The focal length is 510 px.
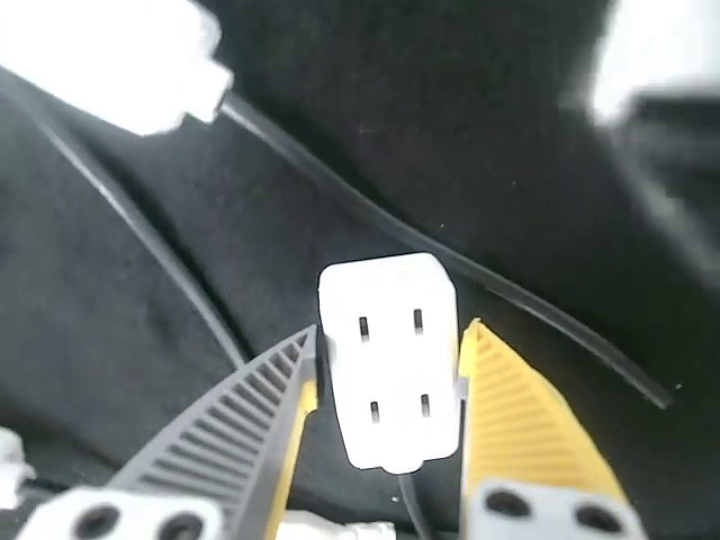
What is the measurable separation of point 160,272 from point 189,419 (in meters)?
0.057

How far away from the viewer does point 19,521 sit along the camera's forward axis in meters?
0.162

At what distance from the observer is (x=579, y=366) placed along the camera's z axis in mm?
135

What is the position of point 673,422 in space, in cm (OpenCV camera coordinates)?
(8.7, 4.2, 13.7)

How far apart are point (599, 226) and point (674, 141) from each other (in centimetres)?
2.5

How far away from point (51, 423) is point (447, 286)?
0.405ft

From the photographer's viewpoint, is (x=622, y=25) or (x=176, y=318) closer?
(x=622, y=25)

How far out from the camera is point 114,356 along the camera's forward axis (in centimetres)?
14.4

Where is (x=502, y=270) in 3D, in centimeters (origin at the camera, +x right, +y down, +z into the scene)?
(3.9, 0.2, 13.0)

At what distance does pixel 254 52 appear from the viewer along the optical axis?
4.77 inches

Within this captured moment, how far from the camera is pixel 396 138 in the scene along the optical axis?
0.406ft

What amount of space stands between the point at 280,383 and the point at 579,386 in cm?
8.3

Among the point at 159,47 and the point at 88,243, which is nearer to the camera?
the point at 159,47

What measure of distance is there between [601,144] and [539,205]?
0.019 m

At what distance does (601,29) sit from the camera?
0.115 meters

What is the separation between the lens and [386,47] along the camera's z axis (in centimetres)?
11.9

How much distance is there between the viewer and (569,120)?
120 mm

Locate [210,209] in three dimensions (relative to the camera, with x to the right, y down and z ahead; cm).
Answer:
(-3.5, -1.4, 13.2)

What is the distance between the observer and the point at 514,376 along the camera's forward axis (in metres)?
0.105

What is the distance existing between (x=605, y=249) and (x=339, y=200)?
0.220ft

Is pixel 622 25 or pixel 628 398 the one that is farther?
pixel 628 398
